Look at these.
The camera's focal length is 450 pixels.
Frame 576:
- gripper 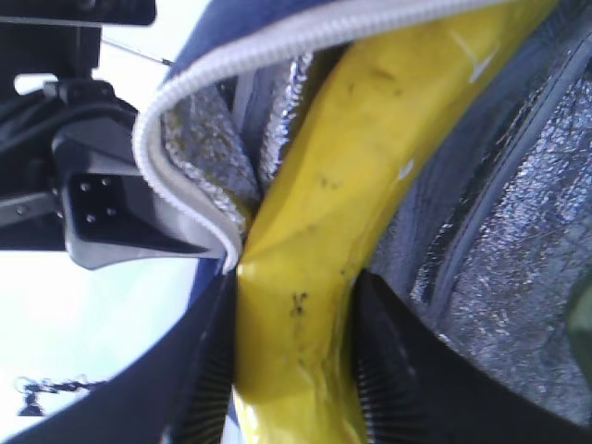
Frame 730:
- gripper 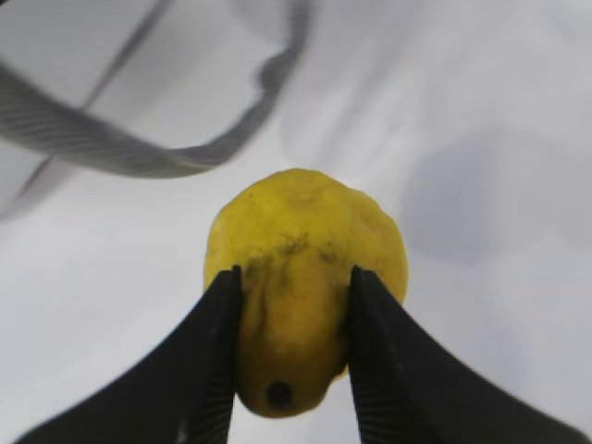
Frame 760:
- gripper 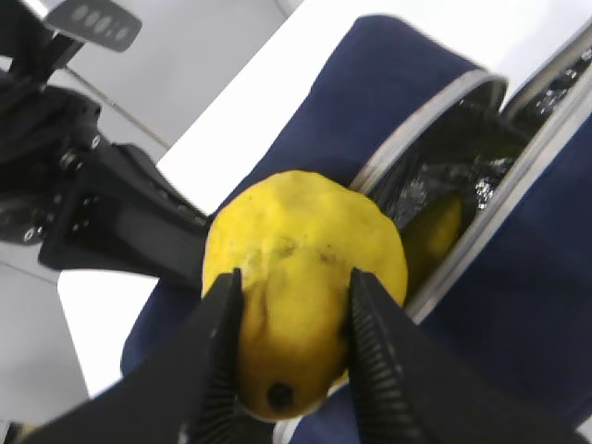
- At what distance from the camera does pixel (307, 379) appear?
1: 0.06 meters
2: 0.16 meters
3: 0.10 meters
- 3
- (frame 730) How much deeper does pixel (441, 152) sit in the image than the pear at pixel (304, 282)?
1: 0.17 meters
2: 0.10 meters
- 1
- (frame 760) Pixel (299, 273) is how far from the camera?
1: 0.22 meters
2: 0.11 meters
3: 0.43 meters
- 2
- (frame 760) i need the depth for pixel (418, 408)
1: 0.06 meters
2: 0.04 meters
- 1
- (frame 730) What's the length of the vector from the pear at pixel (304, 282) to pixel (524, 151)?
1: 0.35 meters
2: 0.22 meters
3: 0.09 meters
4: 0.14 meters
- 2
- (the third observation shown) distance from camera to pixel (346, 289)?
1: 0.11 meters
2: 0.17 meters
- 1
